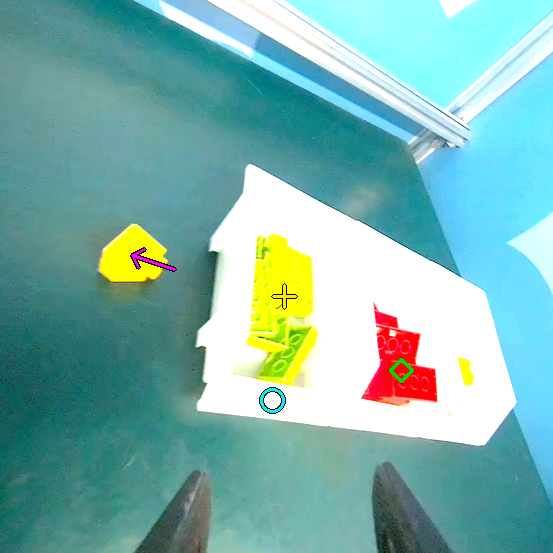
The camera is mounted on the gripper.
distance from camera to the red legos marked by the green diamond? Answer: 12.4 inches.
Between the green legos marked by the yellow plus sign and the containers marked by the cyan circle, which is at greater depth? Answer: That's the green legos.
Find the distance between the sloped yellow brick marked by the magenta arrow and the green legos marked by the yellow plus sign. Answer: Approximately 5.0 inches.
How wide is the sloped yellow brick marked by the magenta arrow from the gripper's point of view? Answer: 1.6 inches or so.
